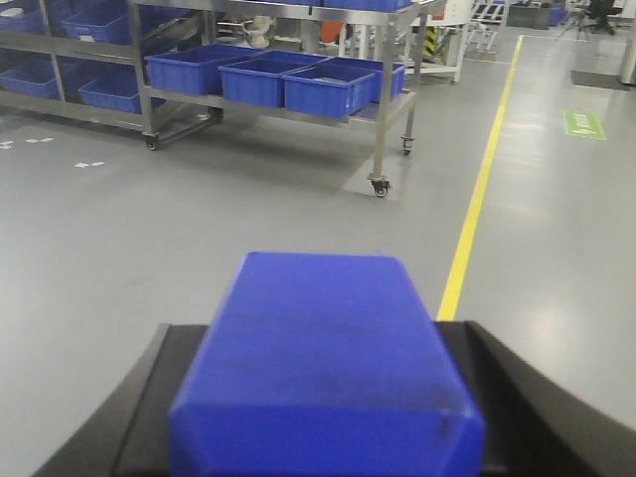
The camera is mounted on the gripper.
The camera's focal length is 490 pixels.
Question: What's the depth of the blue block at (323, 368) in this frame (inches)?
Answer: Approximately 3.0 inches.

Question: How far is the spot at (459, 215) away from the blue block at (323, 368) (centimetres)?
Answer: Approximately 229.9 centimetres.

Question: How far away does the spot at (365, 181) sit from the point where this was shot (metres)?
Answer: Approximately 2.605 metres.

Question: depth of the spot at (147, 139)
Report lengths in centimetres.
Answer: Approximately 287.2 centimetres.

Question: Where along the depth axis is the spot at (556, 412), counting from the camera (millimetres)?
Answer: Approximately 74 millimetres.

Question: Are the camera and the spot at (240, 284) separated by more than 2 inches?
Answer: Yes.

